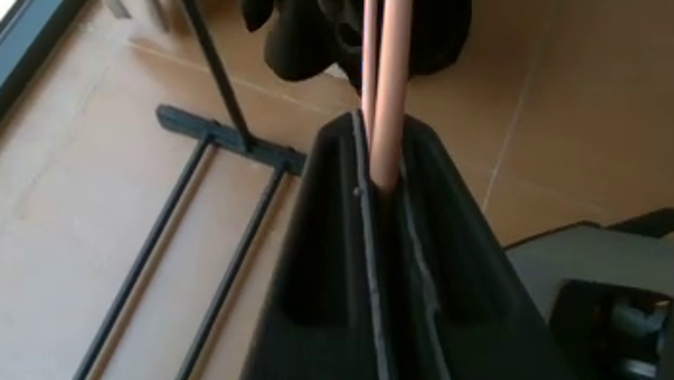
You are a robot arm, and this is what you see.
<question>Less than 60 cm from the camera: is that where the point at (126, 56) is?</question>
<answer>No.</answer>
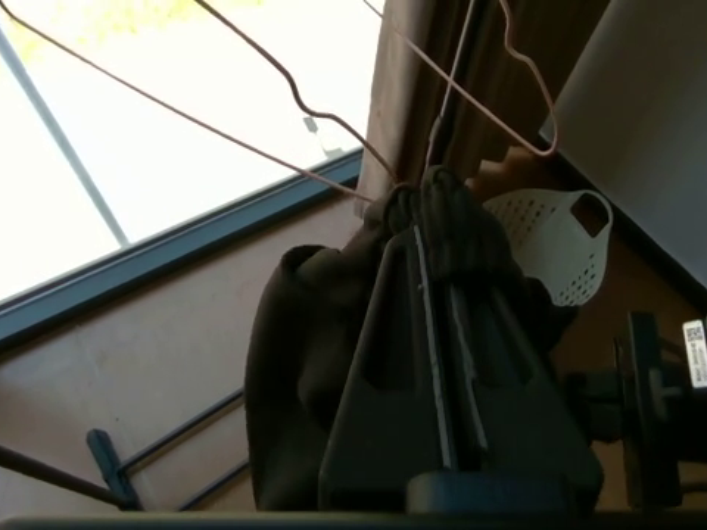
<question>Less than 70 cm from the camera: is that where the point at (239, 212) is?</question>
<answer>No.</answer>
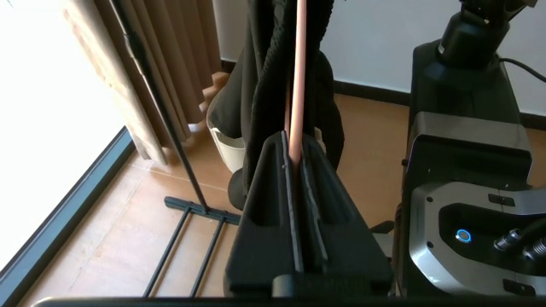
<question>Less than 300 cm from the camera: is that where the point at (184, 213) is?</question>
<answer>Yes.</answer>
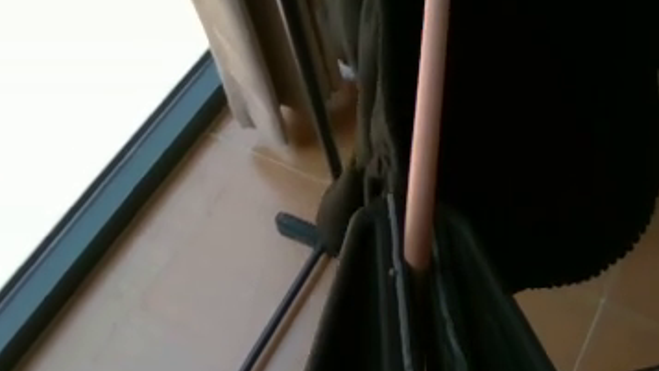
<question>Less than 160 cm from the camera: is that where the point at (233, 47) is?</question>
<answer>Yes.</answer>
